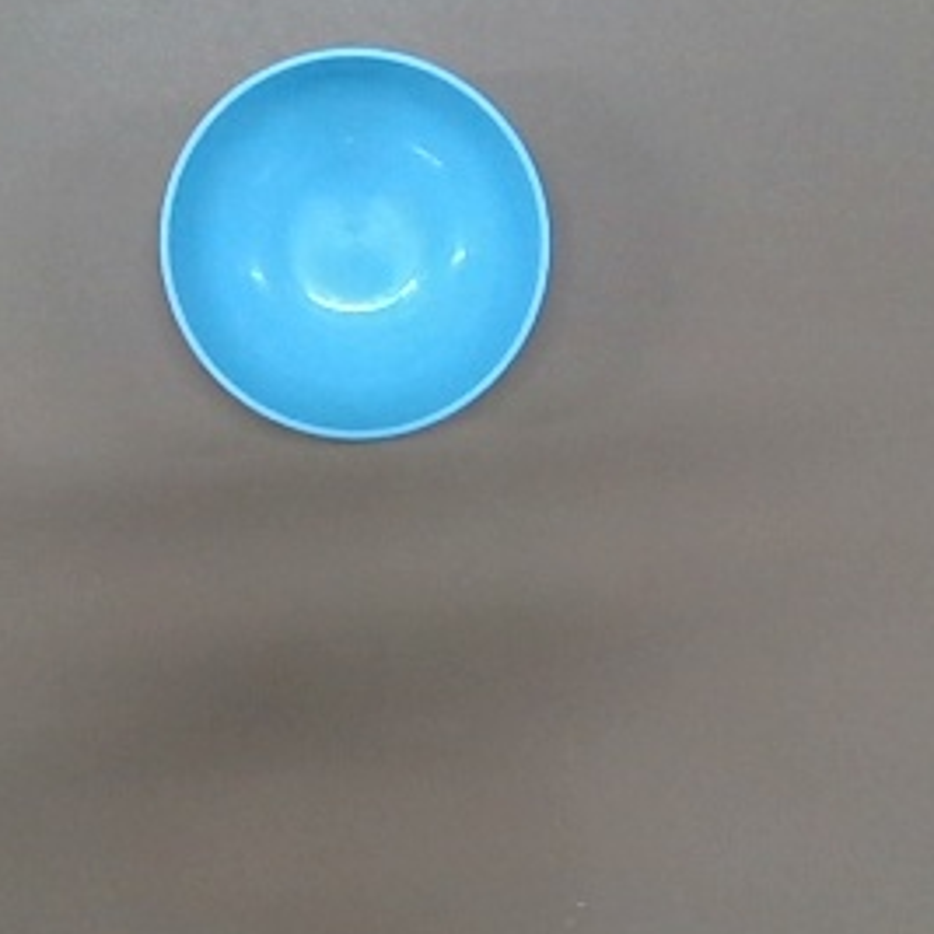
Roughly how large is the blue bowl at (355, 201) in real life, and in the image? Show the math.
Actual size ≈ 13.5 cm
Edge pixels: (355, 50), (355, 439)
Apparent size = 439 − 50 = 389 px
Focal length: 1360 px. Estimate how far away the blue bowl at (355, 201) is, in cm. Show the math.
Distance = focal length × actual size ÷ apparent size = 1360 × 13.5 ÷ 389 = 47.2 cm
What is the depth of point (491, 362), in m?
0.481
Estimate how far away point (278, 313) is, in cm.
50.4
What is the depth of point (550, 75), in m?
0.510
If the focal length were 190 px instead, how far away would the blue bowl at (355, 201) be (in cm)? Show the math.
Distance = focal length × actual size ÷ apparent size = 190 × 13.5 ÷ 389 = 6.6 cm
